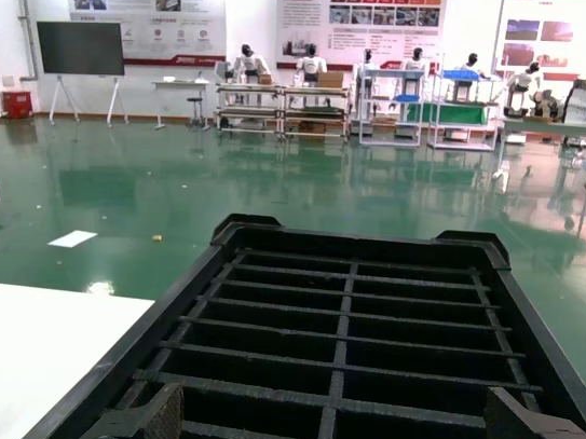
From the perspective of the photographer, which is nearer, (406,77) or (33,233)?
(33,233)

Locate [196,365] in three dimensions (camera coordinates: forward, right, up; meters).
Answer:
(0.350, -0.078, -0.119)

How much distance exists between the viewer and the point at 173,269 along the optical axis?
7.929 feet

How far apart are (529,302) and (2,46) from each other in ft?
25.773

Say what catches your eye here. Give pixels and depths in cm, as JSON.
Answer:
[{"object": "ribbed black container", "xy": [350, 332], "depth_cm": 39.4}]

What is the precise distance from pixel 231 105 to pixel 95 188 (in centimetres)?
291.0

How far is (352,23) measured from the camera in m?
6.065

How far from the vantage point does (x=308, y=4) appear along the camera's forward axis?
19.959 ft

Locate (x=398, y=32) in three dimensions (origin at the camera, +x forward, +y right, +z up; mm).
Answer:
(5997, 1527, 2694)

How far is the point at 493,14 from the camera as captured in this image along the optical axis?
18.720 feet

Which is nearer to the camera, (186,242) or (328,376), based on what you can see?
(328,376)

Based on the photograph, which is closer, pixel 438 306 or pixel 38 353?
pixel 438 306

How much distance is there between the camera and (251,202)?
135.81 inches

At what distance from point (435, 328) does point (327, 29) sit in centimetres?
645.2

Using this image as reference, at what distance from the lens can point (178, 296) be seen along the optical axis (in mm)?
395

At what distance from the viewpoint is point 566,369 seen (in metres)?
0.295

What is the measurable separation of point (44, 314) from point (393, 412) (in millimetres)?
544

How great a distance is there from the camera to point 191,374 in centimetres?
35.0
